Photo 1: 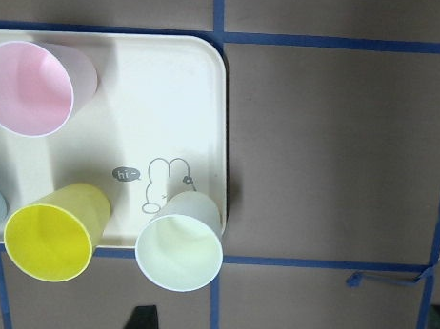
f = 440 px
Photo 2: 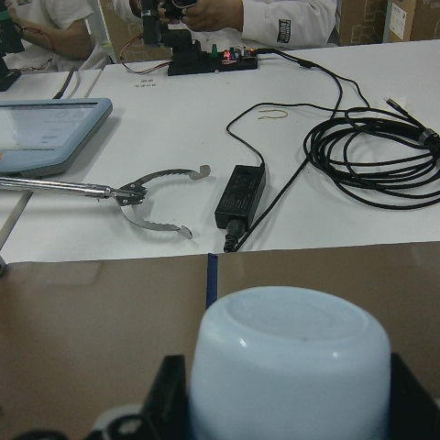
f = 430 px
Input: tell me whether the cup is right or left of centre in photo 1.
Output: Left.
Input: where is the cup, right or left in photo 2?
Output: Right.
